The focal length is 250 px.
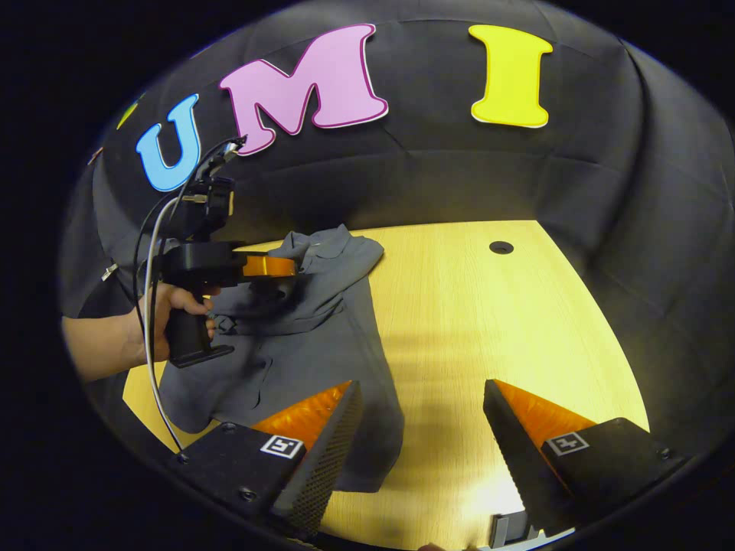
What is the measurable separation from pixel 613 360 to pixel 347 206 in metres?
0.682

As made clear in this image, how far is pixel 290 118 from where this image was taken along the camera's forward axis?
1.331ft

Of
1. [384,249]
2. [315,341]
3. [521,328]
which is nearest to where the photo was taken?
[521,328]

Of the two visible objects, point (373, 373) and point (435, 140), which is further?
point (435, 140)

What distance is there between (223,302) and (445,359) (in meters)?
0.431

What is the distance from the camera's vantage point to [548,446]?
4.9 centimetres

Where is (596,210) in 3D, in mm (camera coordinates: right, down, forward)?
(611, -217, 433)

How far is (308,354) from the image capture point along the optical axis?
1.193 feet

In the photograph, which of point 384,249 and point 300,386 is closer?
point 300,386

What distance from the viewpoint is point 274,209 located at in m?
0.642

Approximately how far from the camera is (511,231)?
54.9 cm

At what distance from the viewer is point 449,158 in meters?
0.463

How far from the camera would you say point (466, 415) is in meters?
0.230

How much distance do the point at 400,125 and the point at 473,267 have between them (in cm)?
36.8

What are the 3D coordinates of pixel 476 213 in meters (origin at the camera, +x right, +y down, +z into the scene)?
(0.283, -0.193, 0.588)

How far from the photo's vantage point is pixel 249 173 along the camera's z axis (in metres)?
0.532

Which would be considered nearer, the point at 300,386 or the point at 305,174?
the point at 300,386

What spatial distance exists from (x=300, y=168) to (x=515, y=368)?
61.8 centimetres

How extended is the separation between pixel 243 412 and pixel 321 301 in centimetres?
26.0

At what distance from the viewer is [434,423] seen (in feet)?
0.768

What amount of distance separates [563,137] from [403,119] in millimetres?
372

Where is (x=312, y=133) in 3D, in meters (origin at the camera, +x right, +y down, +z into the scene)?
(-0.135, -0.341, 0.440)

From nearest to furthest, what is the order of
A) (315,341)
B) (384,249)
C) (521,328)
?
(521,328) < (315,341) < (384,249)
